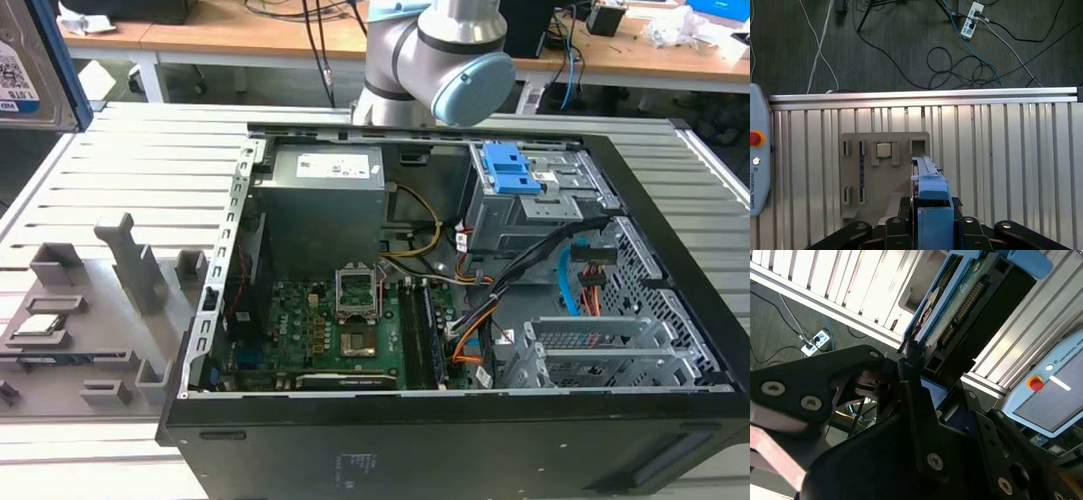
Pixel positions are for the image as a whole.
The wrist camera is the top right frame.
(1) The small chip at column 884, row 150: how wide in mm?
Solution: About 33 mm.
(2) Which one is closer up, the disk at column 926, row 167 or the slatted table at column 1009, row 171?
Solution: The disk.
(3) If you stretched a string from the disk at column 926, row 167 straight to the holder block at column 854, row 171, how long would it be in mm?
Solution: About 342 mm.
